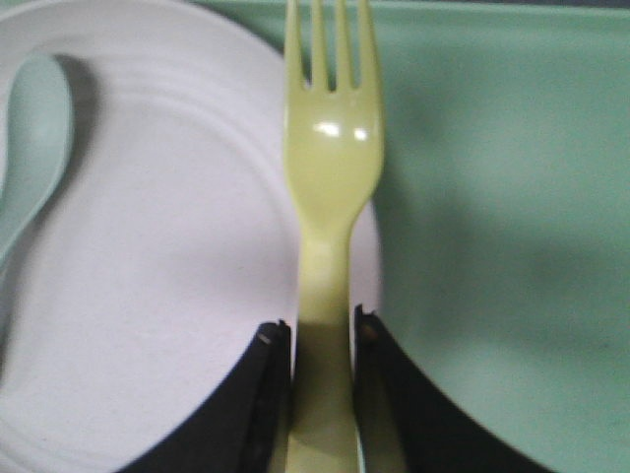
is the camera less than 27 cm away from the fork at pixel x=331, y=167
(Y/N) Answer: Y.
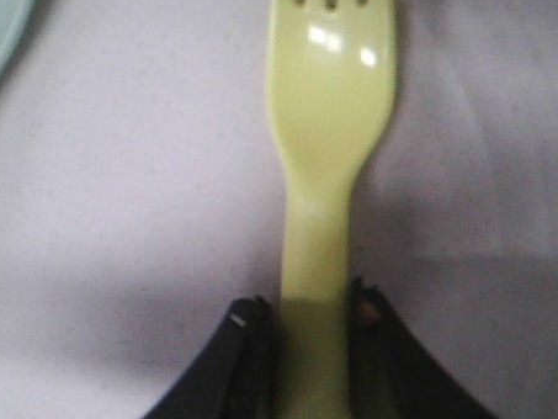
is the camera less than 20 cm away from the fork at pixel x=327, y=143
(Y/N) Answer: Y.
